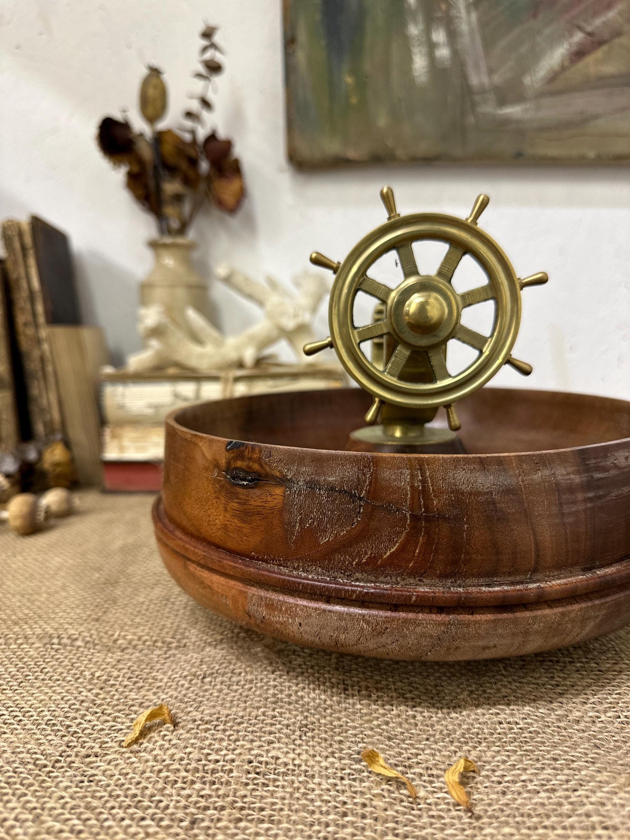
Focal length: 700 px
* **width across the dried flower arrangement:** 118 mm
* **width across the dried seed pod at (153, 96):** 21 mm
* **the pale stone vase z-depth:** 608 mm
